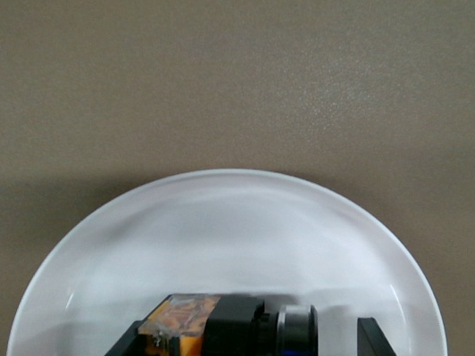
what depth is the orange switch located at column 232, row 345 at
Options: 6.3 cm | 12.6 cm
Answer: 12.6 cm
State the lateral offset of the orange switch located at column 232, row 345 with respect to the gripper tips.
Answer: left: 0.6 cm
